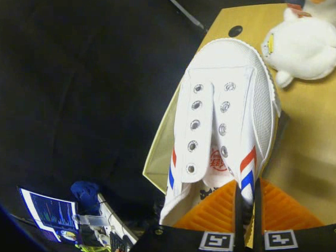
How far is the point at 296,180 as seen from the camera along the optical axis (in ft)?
1.002

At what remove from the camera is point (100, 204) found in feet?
3.219

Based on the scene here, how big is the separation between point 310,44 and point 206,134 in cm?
29.8

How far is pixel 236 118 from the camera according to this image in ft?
0.418

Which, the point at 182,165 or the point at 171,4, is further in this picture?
the point at 171,4

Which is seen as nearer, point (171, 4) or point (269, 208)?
point (269, 208)

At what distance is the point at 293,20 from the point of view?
10.73 inches

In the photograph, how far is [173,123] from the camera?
0.408m

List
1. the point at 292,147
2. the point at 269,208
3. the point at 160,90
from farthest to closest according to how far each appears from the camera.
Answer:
the point at 160,90
the point at 292,147
the point at 269,208

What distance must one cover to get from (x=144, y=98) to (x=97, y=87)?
0.252 m

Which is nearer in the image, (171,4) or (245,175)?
(245,175)

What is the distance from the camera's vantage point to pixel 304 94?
0.331 metres

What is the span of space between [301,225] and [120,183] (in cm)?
115.2

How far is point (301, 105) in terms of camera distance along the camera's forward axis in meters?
0.332

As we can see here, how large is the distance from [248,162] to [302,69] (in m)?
0.291

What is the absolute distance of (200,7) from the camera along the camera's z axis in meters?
0.754

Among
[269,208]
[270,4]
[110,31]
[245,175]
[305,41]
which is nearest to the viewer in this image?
[269,208]

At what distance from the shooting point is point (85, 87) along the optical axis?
85.6cm

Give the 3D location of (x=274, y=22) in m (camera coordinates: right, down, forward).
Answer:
(0.293, -0.363, 0.439)

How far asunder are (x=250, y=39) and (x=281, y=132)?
34.9 cm

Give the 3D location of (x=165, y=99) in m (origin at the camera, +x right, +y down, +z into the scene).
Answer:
(-0.019, -0.159, 1.036)

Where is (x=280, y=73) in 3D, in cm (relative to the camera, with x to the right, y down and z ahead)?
(22.5, -12.5, 33.3)

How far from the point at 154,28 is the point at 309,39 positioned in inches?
31.05
